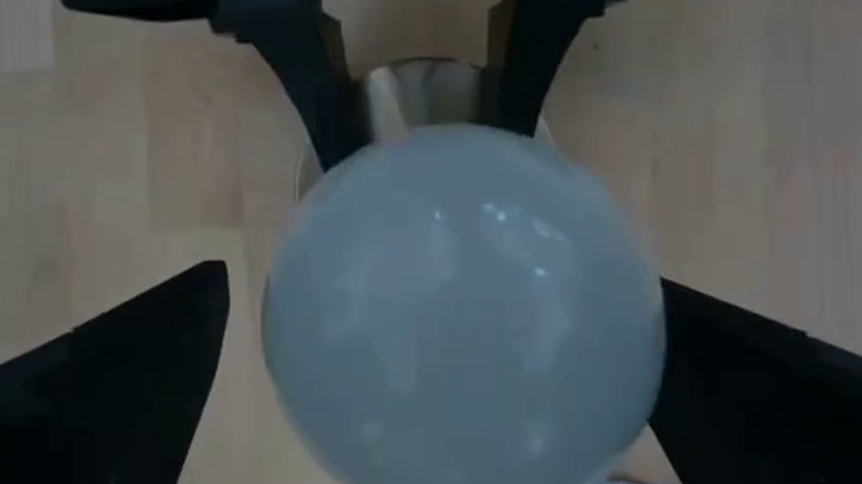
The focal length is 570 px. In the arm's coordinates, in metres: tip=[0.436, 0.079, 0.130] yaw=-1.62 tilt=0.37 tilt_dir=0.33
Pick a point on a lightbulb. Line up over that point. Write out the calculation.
Lightbulb: pixel (465, 315)
Where the gripper would land: (414, 281)
Offset right in the image ≈ 0.009 m
Offset up in the image ≈ 0.000 m
Image right, in the arm's axes = (cos(yaw), sin(yaw)) = (cos(-1.62), sin(-1.62)) = (-0.049, -0.999)
Image up, in the arm's axes = (-sin(yaw), cos(yaw)) = (0.999, -0.049)
Move = offset right * image right + offset up * image up = 0.009 * (-0.049, -0.999) + 0.000 * (0.999, -0.049) = (0.000, -0.009) m
Goal = tip + move = (0.436, 0.079) + (0.000, -0.009) = (0.436, 0.070) m
Distance to move = sqrt(0.000^2 + (-0.009)^2) = 0.009 m
Lined up to begin with (within 0.02 m)? 0.009 < 0.02, so yes
